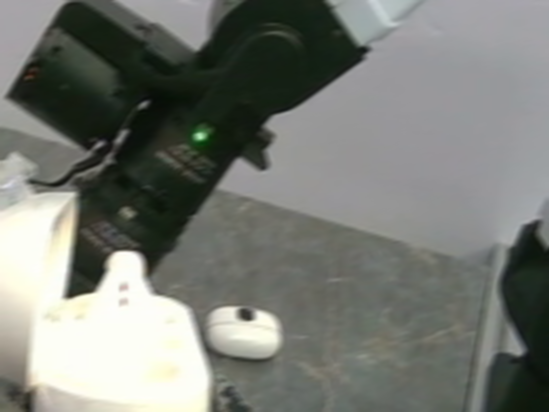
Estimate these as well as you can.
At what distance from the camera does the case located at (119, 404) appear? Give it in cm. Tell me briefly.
Roughly 9.7 centimetres.

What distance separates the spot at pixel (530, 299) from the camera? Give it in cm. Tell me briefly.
It's roughly 49.6 centimetres from the lens.

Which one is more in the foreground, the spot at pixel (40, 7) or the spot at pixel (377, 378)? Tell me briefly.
the spot at pixel (377, 378)

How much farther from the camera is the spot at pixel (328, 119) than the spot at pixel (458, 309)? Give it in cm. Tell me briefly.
12.1 centimetres more distance.

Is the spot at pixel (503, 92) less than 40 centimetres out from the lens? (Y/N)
N

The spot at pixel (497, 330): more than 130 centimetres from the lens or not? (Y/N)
N

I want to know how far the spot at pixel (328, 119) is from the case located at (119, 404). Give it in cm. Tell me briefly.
Roughly 75.2 centimetres in a straight line.

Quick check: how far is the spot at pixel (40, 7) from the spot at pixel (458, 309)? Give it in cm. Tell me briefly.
52.3 centimetres

